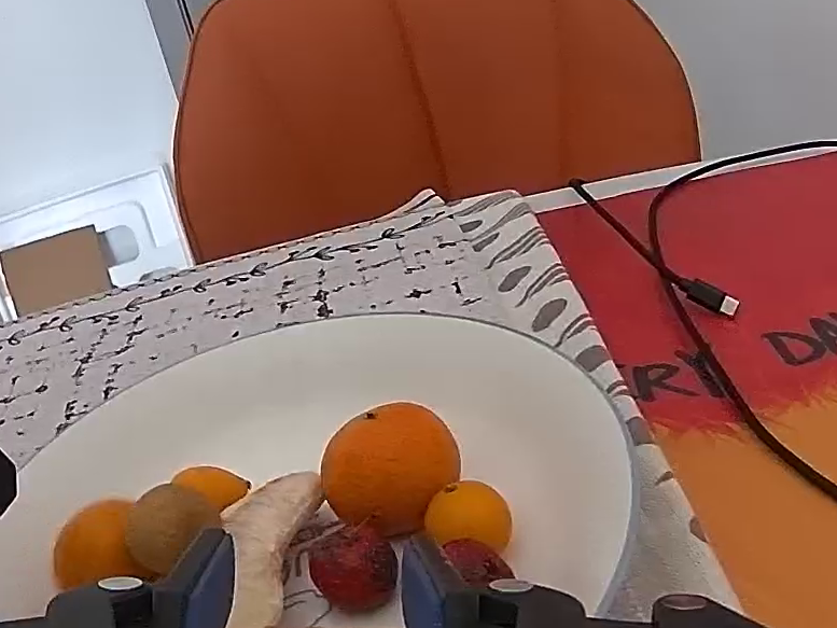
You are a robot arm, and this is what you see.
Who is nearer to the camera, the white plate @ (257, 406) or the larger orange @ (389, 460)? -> The larger orange is closest.
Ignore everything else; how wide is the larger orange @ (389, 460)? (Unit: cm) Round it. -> Maybe 4 centimeters.
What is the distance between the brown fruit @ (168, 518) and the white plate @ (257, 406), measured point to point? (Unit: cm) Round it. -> It's about 8 centimeters.
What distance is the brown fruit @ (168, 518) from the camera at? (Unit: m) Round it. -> The depth is 0.23 meters.
